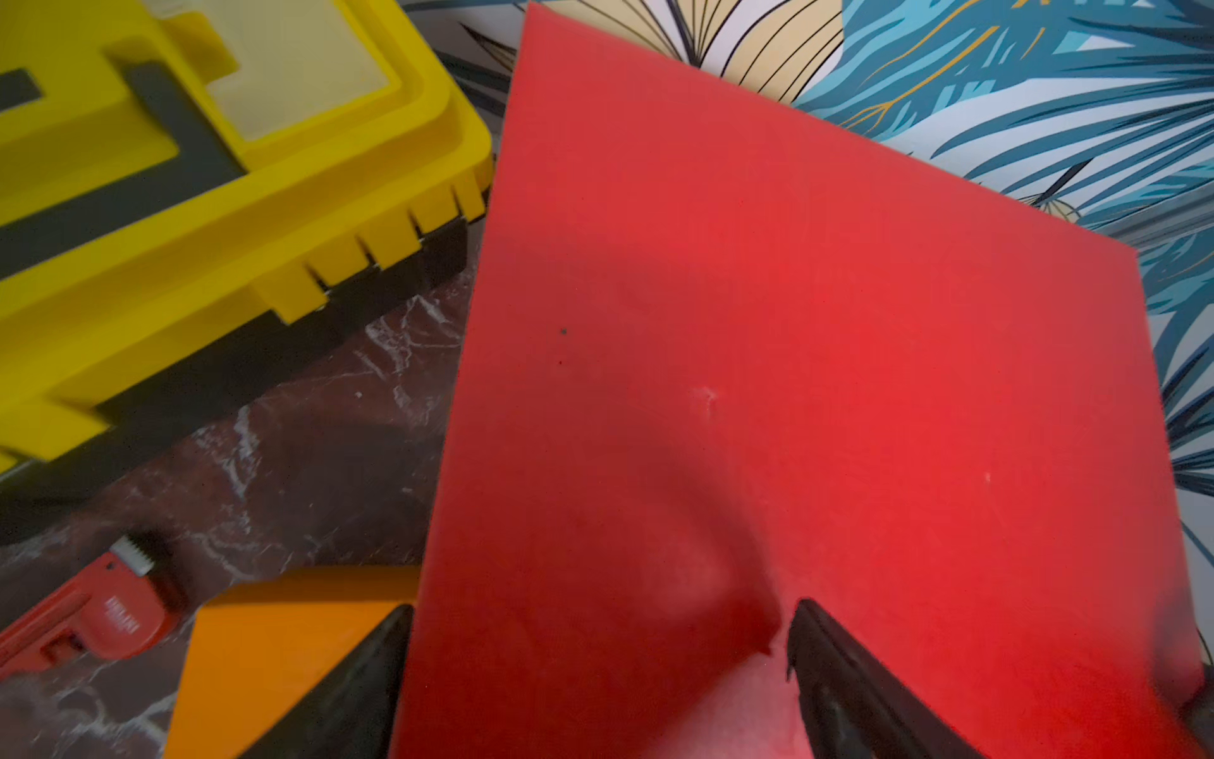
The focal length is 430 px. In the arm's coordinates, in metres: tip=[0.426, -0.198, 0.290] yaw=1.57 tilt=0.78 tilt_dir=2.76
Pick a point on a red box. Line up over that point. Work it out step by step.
Red box: pixel (788, 328)
Spot straight below the gripper: (606, 618)
Error right in the image ≈ 0.056 m
Error up in the image ≈ 0.069 m
Image right, in the arm's axes = (cos(yaw), sin(yaw)) = (cos(1.57), sin(1.57)) = (0.001, 1.000)
Image up, in the arm's axes = (-sin(yaw), cos(yaw)) = (-1.000, 0.001)
Move = error right × image right + error up × image up = 0.056 × (0.001, 1.000) + 0.069 × (-1.000, 0.001) = (-0.069, 0.056) m
Goal = tip + move = (0.426, -0.198) + (-0.069, 0.056) = (0.357, -0.142) m
Distance to move = √((-0.069)² + 0.056²) = 0.089 m
Lined up to begin with (within 0.02 m)? 0.089 ≥ 0.02, so no
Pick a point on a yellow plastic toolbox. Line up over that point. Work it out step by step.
Yellow plastic toolbox: pixel (229, 198)
Spot straight below the gripper: (606, 618)
Error right in the image ≈ -0.128 m
Error up in the image ≈ 0.136 m
Image right, in the arm's axes = (cos(yaw), sin(yaw)) = (cos(1.57), sin(1.57)) = (0.001, 1.000)
Image up, in the arm's axes = (-sin(yaw), cos(yaw)) = (-1.000, 0.001)
Move = error right × image right + error up × image up = -0.128 × (0.001, 1.000) + 0.136 × (-1.000, 0.001) = (-0.136, -0.128) m
Goal = tip + move = (0.426, -0.198) + (-0.136, -0.128) = (0.290, -0.326) m
Distance to move = √((-0.136)² + (-0.128)²) = 0.187 m
Lined up to begin with (within 0.02 m)? 0.187 ≥ 0.02, so no
